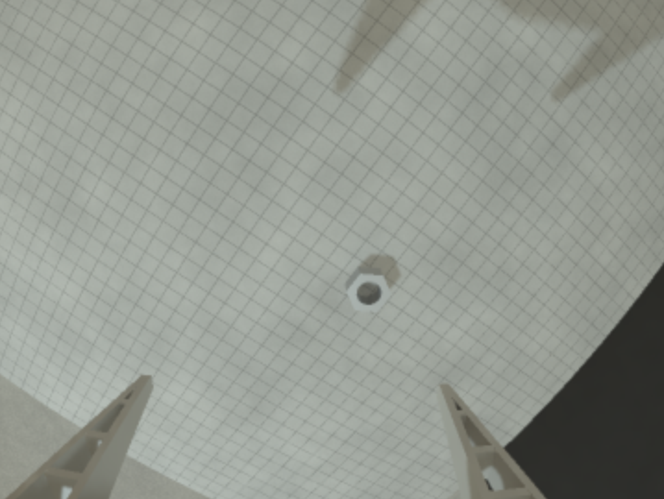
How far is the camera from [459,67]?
10.99 inches

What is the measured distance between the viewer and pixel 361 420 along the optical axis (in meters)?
0.357

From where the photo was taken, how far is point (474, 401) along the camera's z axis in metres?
0.359

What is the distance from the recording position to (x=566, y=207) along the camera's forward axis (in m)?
0.312

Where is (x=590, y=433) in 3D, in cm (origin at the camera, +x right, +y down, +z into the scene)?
(39.6, 27.8, 62.8)

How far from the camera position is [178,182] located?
29.1 centimetres

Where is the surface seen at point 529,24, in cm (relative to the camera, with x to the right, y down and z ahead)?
(12.9, -14.4, 27.2)

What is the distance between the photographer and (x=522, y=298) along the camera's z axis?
0.332m

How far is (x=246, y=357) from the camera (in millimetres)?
333

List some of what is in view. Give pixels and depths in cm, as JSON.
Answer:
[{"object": "nut", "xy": [367, 300], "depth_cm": 31.7}]

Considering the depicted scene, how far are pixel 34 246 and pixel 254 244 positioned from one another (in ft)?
0.527

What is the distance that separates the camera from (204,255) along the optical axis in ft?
1.010
